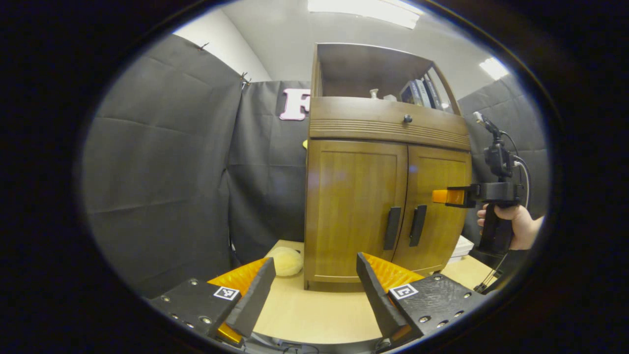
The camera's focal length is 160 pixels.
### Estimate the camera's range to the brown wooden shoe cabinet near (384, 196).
roughly 31.8cm

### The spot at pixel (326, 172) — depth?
roughly 32.8cm

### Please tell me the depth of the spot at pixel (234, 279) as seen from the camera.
roughly 8.3cm

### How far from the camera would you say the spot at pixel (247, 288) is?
roughly 7.6cm

